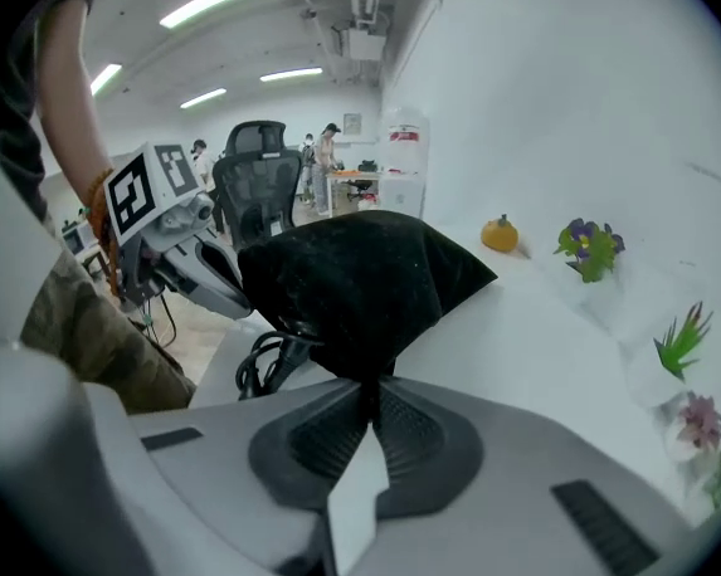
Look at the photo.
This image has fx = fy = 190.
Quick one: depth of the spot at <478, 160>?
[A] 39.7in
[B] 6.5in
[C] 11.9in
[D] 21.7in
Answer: D
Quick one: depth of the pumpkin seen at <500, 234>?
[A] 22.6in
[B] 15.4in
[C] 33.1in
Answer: B
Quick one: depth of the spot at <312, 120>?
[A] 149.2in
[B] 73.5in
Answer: A
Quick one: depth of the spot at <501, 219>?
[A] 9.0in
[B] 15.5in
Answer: B
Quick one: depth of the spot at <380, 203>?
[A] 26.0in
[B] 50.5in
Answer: B
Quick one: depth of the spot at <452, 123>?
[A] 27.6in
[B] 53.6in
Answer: A
